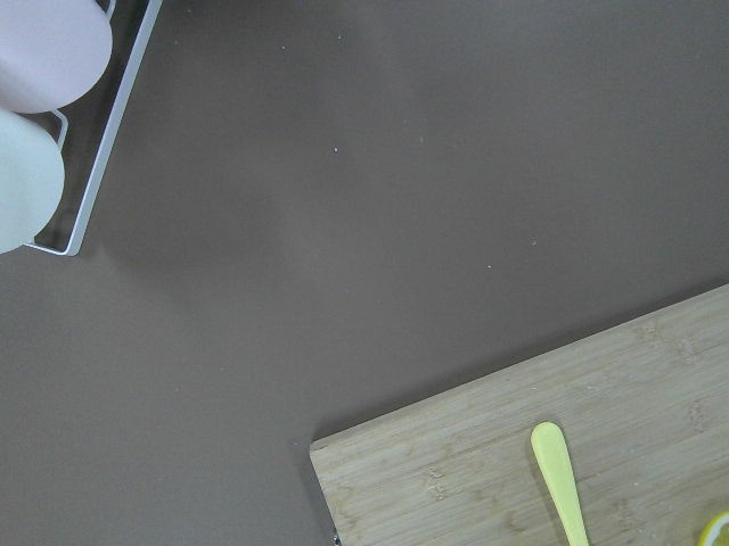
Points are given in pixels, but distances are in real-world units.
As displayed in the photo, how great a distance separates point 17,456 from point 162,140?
233 mm

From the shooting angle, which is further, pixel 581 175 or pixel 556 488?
pixel 581 175

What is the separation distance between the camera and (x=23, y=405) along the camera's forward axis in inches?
13.87

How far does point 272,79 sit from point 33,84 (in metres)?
0.152

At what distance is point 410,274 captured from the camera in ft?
1.214

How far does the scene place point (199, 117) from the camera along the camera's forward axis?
0.363 m

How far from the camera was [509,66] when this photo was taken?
14.83 inches

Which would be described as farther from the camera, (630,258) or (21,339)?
(630,258)

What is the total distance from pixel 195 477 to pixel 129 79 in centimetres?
27.3

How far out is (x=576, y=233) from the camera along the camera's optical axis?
37.8 centimetres

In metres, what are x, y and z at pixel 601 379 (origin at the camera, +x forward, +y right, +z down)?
(0.363, 0.162, 0.071)

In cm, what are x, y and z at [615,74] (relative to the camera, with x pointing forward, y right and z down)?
(38.2, 18.1, -14.6)

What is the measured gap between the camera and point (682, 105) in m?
0.384

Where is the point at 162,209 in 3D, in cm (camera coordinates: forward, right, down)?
(36.0, -13.8, -4.5)

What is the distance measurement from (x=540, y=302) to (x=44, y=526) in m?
0.370

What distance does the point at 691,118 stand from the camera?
38.5 cm

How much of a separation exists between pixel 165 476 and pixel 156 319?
0.348 feet

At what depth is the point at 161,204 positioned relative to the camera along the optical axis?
1.182 feet

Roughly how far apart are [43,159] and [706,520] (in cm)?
47.2

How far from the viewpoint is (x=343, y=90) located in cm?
36.9
